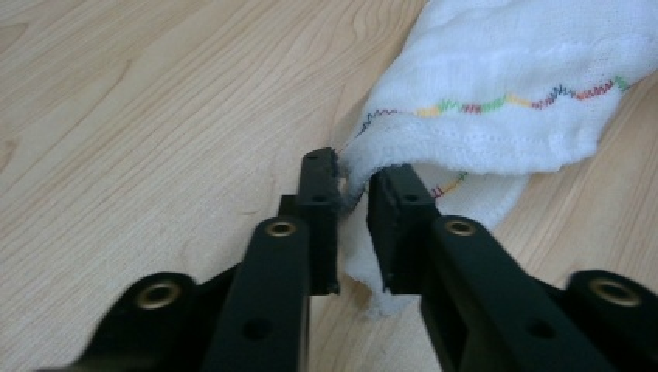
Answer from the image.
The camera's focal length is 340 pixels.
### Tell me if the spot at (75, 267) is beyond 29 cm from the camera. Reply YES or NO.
NO

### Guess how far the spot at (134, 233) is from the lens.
13.6 cm

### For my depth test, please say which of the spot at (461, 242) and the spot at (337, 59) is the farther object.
the spot at (337, 59)

